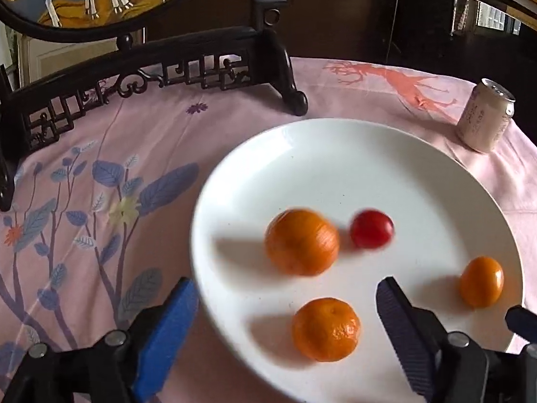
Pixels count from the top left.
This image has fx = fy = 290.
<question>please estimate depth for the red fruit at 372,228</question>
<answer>201 mm.</answer>
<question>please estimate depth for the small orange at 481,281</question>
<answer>167 mm.</answer>
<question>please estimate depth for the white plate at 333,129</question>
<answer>272 mm.</answer>
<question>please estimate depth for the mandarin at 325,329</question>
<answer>140 mm.</answer>
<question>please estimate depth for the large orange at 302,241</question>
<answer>168 mm.</answer>
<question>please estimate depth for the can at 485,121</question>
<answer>301 mm.</answer>
